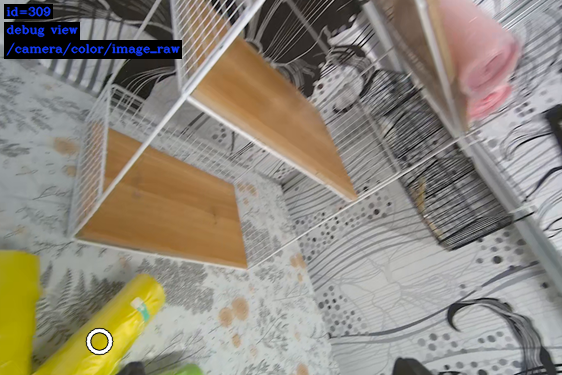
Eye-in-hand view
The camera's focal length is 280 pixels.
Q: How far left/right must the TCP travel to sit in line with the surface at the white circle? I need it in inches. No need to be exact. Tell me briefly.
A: Best guess: 6 inches to the left.
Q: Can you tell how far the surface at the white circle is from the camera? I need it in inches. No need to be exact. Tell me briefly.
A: Approximately 11 inches.
